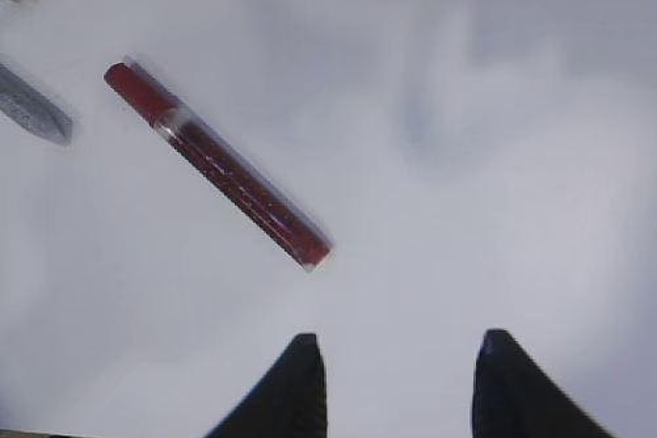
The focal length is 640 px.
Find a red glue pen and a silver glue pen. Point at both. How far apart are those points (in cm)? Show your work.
Red glue pen: at (222, 169), depth ≈ 29.2 cm
Silver glue pen: at (20, 102), depth ≈ 32.0 cm
Offset across the image ≈ 11.2 cm
Depth offset = 32.0 − 29.2 = 2.8 cm
Total distance = √(offset across the image² + depth offset²) = √(11.2² + 2.8²) = 11.5 cm
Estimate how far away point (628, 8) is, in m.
0.233
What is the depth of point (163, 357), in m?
0.347
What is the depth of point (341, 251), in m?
0.296
